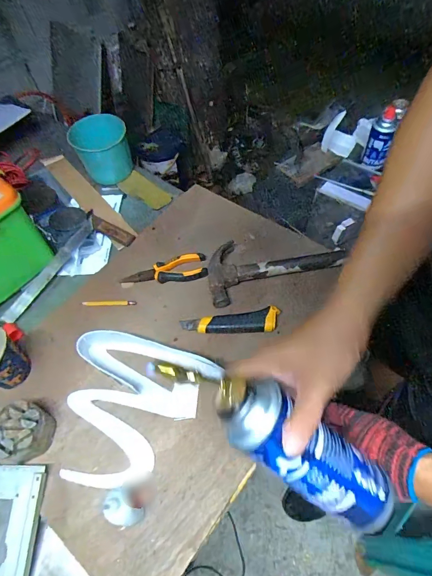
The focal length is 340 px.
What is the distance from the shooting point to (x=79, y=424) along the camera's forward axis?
50.0 centimetres

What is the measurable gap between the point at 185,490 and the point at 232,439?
0.213 meters

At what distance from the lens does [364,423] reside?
0.393 metres

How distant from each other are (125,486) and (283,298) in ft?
1.211

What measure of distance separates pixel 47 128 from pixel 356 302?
896 mm

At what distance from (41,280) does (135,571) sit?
49.1 centimetres

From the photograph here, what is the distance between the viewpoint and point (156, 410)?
0.502 metres

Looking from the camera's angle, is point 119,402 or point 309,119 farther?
point 309,119

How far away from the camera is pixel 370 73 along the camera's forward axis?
2.832ft

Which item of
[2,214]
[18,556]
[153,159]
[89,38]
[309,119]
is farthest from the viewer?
[153,159]

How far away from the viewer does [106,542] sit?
1.383ft

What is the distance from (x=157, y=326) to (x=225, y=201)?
308 millimetres

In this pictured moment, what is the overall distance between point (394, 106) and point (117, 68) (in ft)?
3.625

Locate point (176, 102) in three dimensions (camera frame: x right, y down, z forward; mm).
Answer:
(-171, -795, 1453)

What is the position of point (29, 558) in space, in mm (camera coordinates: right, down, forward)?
(-234, 339, 425)

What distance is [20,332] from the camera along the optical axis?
600 millimetres

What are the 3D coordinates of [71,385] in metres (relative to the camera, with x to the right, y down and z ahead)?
(-0.226, 0.153, 0.530)

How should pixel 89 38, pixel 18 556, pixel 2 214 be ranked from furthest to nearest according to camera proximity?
pixel 89 38, pixel 2 214, pixel 18 556

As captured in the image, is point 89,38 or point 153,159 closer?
point 89,38

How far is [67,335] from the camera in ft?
1.889

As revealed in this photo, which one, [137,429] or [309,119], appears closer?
[137,429]

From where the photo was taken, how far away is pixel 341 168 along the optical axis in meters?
1.009

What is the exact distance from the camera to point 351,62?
2.695 feet
